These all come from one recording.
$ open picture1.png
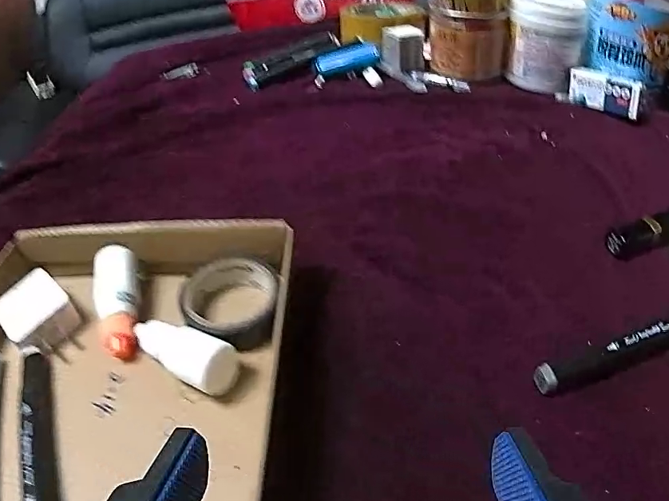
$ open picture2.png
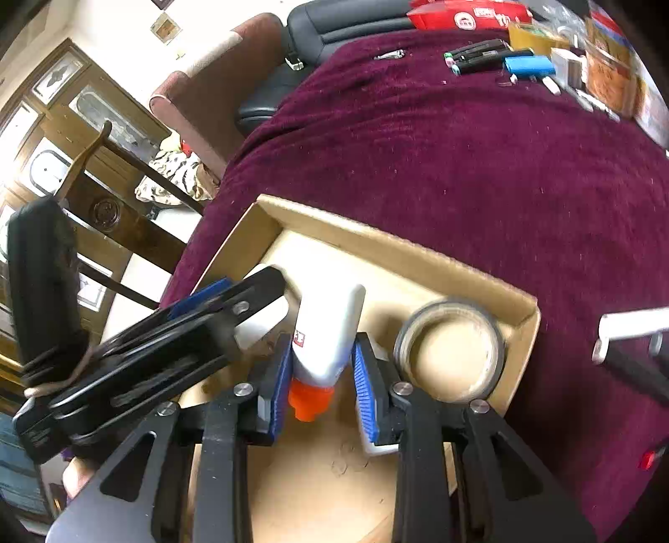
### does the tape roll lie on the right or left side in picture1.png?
left

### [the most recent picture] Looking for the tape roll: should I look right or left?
right

